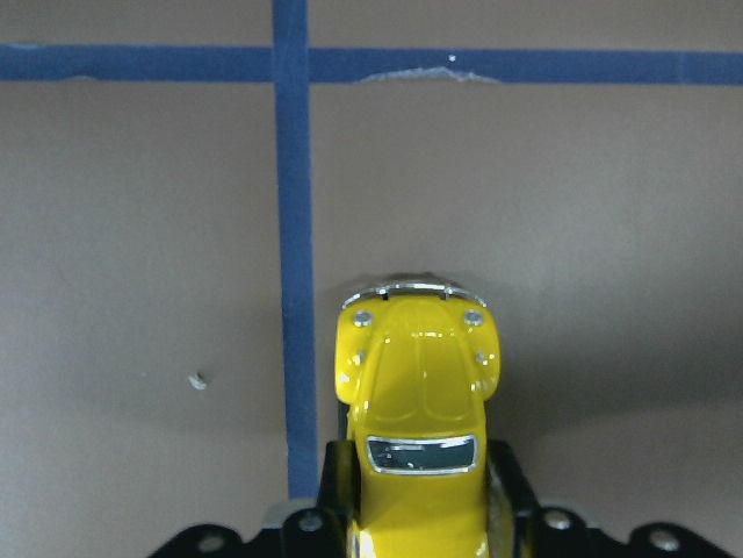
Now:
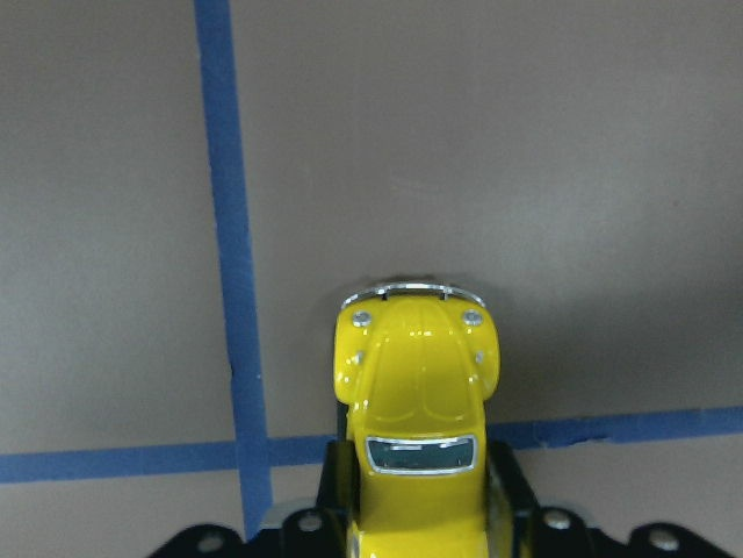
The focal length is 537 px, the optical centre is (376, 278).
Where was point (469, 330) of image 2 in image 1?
moved
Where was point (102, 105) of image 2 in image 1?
[199, 480]
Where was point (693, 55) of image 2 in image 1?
[718, 440]
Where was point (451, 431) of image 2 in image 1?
moved
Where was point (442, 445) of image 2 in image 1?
moved
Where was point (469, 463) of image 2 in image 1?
moved
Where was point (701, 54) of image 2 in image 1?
[726, 439]
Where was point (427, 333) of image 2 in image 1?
moved
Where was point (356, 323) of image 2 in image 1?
moved
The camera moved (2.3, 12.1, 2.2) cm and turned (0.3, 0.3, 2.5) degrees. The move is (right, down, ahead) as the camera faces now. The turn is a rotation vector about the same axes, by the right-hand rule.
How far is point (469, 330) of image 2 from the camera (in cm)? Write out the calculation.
Same point in image 1: it moved, so can't triangulate
Depth ≈ 15.3 cm
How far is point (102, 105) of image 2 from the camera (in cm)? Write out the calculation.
Same point in image 1: (199, 480)
Lens distortion: small
With the camera's turn undone = (199, 480) rotated by (-0.3, -0.3, -2.5) degrees = (205, 491)
Shift in y = 491 - 105 = 386 px
Pixels from centre = 491 - 278 = 213 px
Depth = (focal length * move down - pixels from centre * move ahead) / shift = (537 * 12.1 - 213 * 2.2) / 386 = (6497.7 - 468.6) / 386 = 6029.1 / 386 = 15.6 cm
